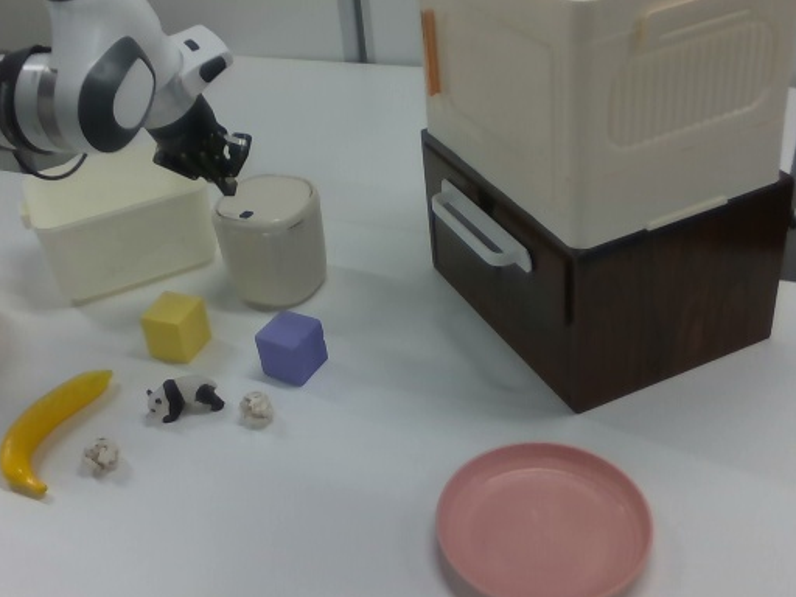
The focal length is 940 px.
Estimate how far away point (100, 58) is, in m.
0.88
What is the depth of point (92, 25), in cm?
88.1
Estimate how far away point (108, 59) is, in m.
0.89
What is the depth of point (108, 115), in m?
0.88
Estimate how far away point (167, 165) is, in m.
1.14
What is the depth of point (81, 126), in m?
0.88
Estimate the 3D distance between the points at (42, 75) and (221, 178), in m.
0.30
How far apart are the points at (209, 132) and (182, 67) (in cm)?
9.3
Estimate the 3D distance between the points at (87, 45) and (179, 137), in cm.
18.5
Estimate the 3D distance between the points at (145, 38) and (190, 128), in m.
0.13
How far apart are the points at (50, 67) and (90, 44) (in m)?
0.04
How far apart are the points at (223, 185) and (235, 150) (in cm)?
7.4
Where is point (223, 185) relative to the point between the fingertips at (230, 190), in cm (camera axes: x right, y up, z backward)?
-0.7, 0.4, 2.6
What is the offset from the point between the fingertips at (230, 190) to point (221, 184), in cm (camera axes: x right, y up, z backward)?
-0.8, 0.5, 2.9
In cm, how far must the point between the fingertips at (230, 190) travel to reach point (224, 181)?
3.2
